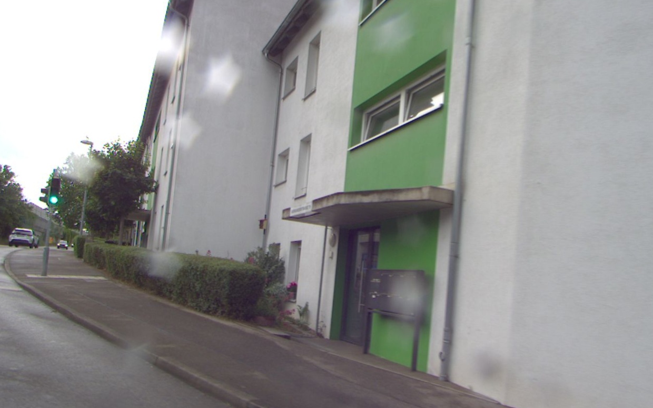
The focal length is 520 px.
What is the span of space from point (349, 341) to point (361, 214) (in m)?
2.96

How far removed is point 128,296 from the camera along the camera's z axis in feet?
43.5

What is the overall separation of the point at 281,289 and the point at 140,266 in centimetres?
409

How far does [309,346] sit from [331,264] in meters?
2.38

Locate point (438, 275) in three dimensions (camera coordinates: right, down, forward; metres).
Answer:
(1.69, 1.04, 7.80)

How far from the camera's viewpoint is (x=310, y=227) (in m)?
13.2

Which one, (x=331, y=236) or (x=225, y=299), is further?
(x=331, y=236)

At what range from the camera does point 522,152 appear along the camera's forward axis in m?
6.60

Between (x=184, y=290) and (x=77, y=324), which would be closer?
(x=77, y=324)

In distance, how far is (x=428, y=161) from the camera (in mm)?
8552

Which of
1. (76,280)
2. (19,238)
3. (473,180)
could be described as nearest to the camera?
(473,180)

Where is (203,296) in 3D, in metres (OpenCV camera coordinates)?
(-2.69, 1.95, 11.22)

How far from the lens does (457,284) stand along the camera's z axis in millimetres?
7298

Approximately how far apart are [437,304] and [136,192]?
1746cm

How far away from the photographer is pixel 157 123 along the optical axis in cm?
2925

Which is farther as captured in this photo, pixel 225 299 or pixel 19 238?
pixel 19 238

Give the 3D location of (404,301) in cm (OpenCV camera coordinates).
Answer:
(124, 149, 811)

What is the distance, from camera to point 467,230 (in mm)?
7364

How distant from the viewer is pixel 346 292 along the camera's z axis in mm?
11174

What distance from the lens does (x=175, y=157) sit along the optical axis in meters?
16.8

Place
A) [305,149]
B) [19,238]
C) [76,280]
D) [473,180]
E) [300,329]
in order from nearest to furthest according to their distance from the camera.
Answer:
[473,180] < [300,329] < [305,149] < [76,280] < [19,238]

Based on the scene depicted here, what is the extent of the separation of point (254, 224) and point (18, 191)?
68286 mm

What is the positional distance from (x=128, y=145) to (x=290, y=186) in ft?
35.6
